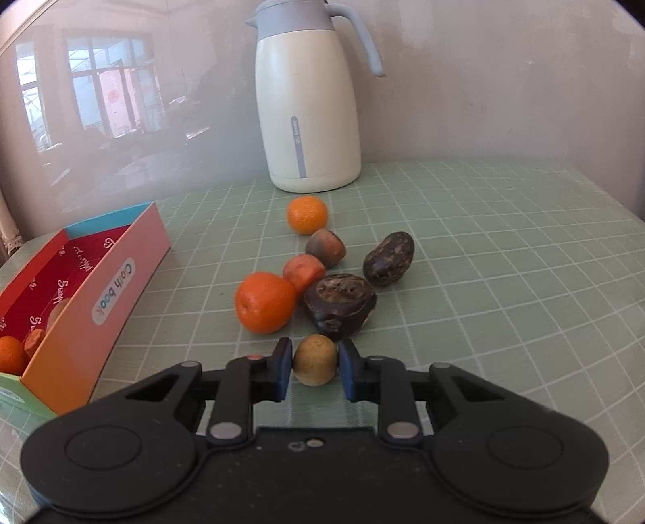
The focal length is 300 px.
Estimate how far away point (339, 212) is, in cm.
31.6
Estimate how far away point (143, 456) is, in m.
0.043
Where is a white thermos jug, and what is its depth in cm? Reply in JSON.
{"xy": [308, 109], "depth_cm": 30.6}
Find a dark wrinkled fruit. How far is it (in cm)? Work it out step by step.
Pixel: (340, 304)
Endpoints: (313, 323), (369, 283)
Size in pixels = sqrt((369 - 313)^2 + (323 - 283)^2) = 69 px
True size ≈ 4.1 cm
Distance = focal length * true size / size in pixels = 300 * 4.1 / 69 = 17.8 cm
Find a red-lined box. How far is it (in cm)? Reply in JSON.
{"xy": [97, 298], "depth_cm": 18.3}
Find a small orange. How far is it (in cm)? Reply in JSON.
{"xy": [307, 215], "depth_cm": 27.1}
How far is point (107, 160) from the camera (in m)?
0.442
